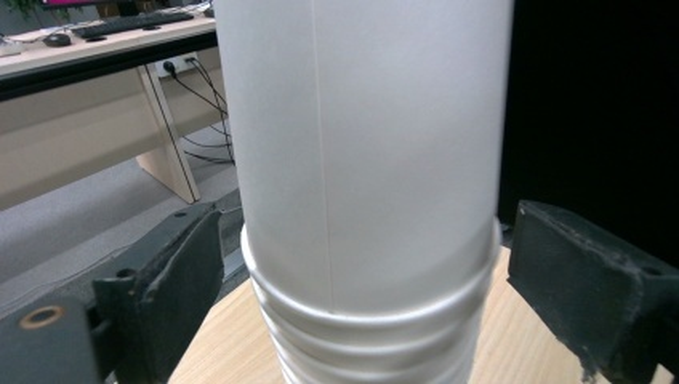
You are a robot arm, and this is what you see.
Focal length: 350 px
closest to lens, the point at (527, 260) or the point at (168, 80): the point at (527, 260)
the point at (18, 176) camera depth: 1.136 m
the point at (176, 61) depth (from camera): 1.346 m
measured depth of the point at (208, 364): 0.357 m
